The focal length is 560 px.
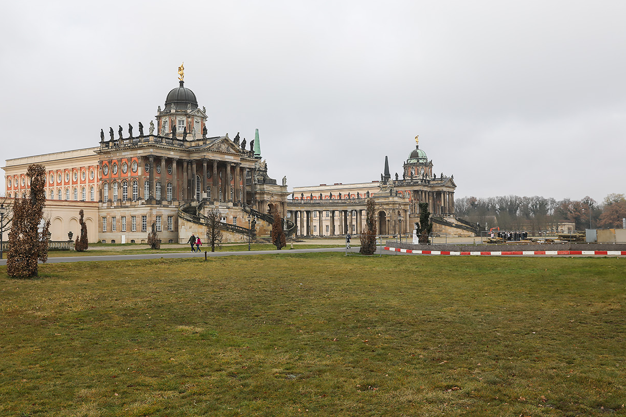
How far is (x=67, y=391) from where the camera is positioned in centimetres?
1156

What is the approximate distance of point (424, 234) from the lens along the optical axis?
54.2 metres

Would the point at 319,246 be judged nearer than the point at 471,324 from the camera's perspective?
No

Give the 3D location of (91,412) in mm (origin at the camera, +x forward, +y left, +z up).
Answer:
(10538, 4162, -3825)

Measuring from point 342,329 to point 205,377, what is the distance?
6.10 meters

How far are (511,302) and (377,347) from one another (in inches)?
377

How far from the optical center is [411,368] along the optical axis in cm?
1343

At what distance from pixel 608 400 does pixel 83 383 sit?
10711 millimetres

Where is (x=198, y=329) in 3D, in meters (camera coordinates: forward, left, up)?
(17.40, 3.55, -3.75)

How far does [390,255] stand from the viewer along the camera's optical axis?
45090mm

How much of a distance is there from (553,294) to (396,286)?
22.7ft

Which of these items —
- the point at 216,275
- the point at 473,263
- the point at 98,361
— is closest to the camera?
the point at 98,361

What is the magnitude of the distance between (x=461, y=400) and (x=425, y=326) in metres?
7.02

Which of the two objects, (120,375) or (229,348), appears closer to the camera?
(120,375)

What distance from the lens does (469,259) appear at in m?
38.8

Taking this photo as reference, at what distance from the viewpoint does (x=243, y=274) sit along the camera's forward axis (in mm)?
30815

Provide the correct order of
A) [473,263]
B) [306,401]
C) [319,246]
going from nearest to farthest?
[306,401] < [473,263] < [319,246]

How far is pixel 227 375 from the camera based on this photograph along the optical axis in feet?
42.2

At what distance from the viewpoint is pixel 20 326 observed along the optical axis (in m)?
17.1

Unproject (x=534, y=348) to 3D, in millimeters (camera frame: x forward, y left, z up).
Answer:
(15241, -5916, -3751)

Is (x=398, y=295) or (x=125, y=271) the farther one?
(x=125, y=271)

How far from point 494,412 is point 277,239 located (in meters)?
46.2

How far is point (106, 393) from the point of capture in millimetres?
11559
